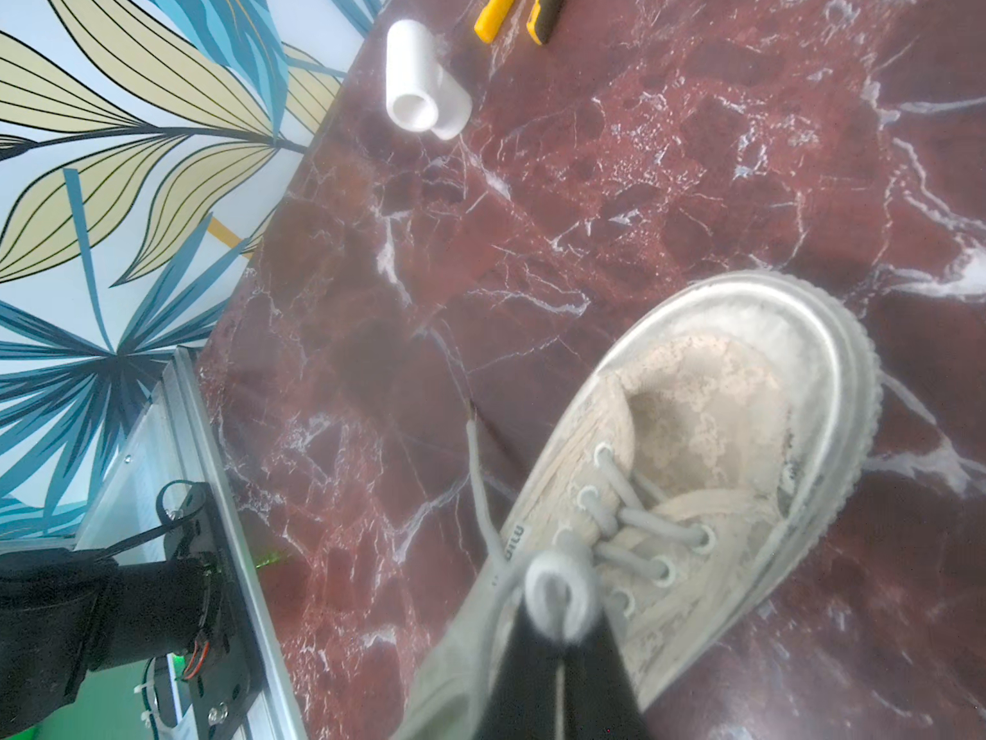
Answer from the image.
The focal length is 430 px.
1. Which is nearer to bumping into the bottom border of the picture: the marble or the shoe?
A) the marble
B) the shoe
B)
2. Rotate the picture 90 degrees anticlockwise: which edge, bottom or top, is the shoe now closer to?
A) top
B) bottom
A)
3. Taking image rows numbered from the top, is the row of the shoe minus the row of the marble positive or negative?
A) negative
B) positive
B)
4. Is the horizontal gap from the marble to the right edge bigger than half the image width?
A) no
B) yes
A)
